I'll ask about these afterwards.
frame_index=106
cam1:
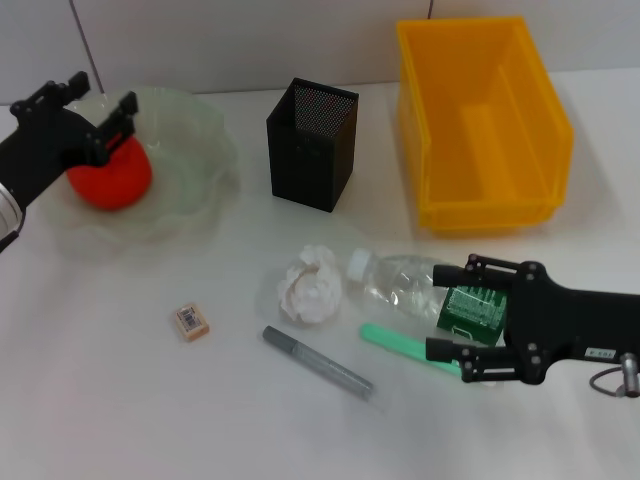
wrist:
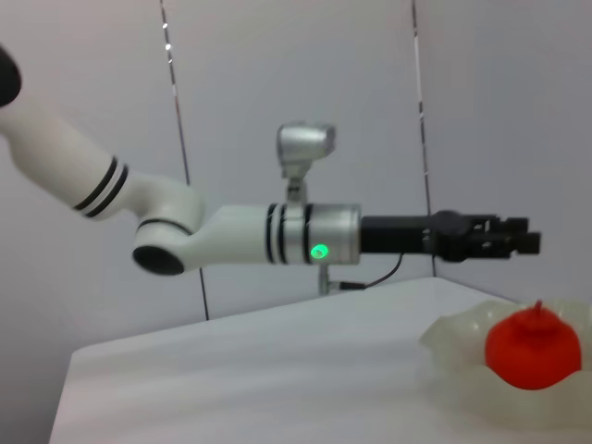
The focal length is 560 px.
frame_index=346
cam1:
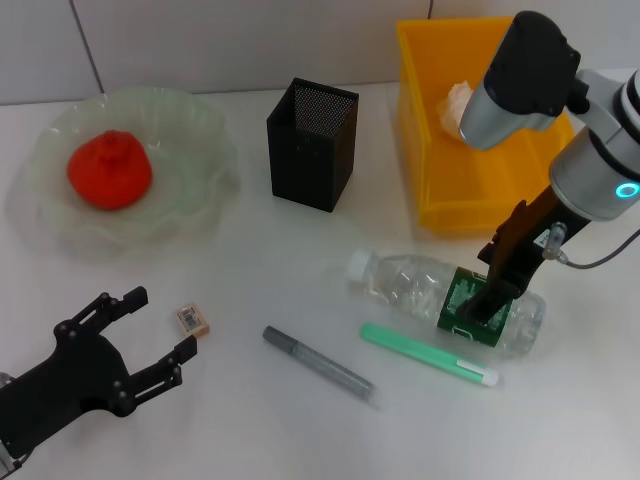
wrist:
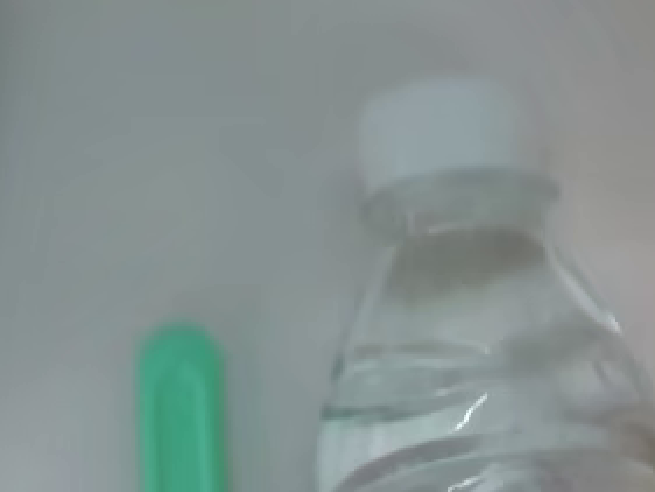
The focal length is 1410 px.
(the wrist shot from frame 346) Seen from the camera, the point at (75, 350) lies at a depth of 26 cm.
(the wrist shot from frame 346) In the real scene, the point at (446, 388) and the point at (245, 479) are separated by 4 cm, point to point.
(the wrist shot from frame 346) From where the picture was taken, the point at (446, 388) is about 26 cm away.
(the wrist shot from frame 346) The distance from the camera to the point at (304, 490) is 25 cm.
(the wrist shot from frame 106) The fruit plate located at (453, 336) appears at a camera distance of 56 cm.
